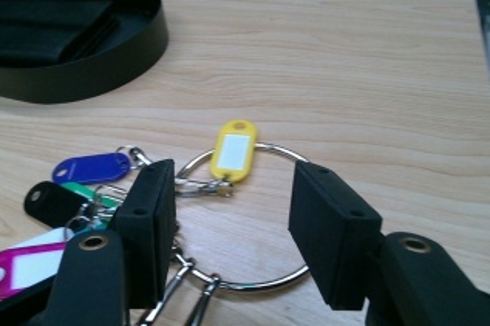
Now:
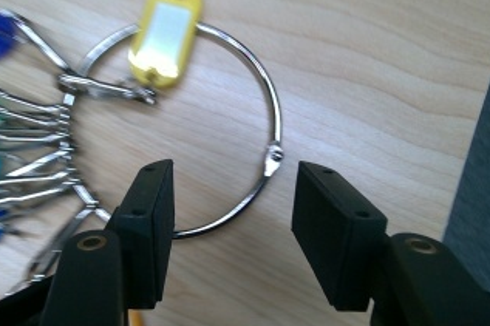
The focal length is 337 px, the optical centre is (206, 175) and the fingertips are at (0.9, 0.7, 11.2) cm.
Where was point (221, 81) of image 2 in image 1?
[278, 175]
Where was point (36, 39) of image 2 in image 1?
[145, 161]
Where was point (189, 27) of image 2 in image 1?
[250, 144]
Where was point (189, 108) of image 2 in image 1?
[257, 196]
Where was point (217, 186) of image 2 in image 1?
[289, 248]
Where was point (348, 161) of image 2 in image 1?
[403, 218]
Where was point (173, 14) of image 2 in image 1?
[238, 139]
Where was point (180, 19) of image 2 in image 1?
[242, 141]
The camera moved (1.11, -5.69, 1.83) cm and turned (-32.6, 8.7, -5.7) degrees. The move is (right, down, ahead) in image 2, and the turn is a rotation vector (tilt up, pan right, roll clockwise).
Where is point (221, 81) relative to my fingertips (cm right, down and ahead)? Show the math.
In image 1: (278, 175)
Lens distortion: small
With the camera's turn undone = (278, 175) rotated by (32.6, -8.7, 5.7) degrees = (243, -32)
Disparity in y = -32 − 81 = -113 px
Pixels from centre = -32 − 175 = -207 px
Depth = (focal length × move down − pixels from centre × move ahead) ÷ disparity = (337 × (-5.69) − (-207) × 1.83) ÷ (-113) = (-1917.53 − (-378.81)) ÷ (-113) = -1538.72 ÷ (-113) = 13.6 cm
Right of the camera = (x − centre x) × depth ÷ focal length = (221 − 206) × 13.6 ÷ 337 = 0.6 cm
Down from the camera = (y − centre y) × depth ÷ focal length = (81 − 175) × 13.6 ÷ 337 = -3.8 cm
Offset = (right, down, depth) − fingertips = (0.6, -3.8, 13.6) − (0.9, 0.7, 11.2) = (-0.3, -4.5, 2.4) cm
Is that point where the fingertips would close? no
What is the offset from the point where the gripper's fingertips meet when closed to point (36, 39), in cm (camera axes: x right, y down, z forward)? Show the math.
In image 1: (145, 161)
Lens distortion: small
With the camera's turn undone = (145, 161) rotated by (32.6, -8.7, 5.7) degrees = (81, -79)
Disparity in y = -79 − 39 = -118 px
Pixels from centre = -79 − 175 = -254 px
Depth = (focal length × move down − pixels from centre × move ahead) ÷ disparity = (337 × (-5.69) − (-254) × 1.83) ÷ (-118) = (-1917.53 − (-464.82)) ÷ (-118) = -1452.71 ÷ (-118) = 12.3 cm
Right of the camera = (x − centre x) × depth ÷ focal length = (36 − 206) × 12.3 ÷ 337 = -6.2 cm
Down from the camera = (y − centre y) × depth ÷ focal length = (39 − 175) × 12.3 ÷ 337 = -5.0 cm
Offset = (right, down, depth) − fingertips = (-6.2, -5.0, 12.3) − (0.9, 0.7, 11.2) = (-7.1, -5.7, 1.1) cm
Is that point where the fingertips would close? no
